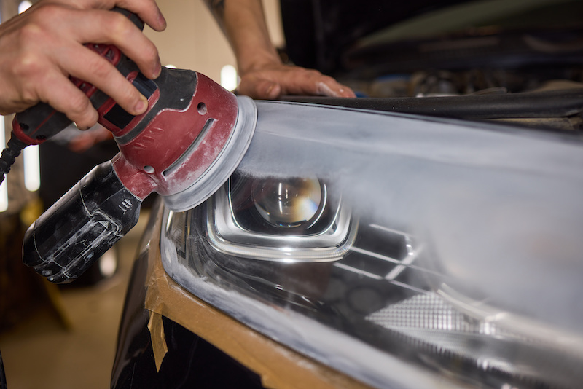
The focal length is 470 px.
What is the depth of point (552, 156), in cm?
33.3
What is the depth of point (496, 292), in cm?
35.2
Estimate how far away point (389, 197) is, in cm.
37.9
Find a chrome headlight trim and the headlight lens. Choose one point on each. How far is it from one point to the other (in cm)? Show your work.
Chrome headlight trim: pixel (278, 244), depth ≈ 43.1 cm
Headlight lens: pixel (289, 201), depth ≈ 43.3 cm
Gap across the image ≈ 4.1 cm
Depth gap = 43.3 − 43.1 = 0.2 cm
Straight-line distance = √(gap across the image² + depth gap²) = √(4.1² + 0.2²) = 4.1 cm
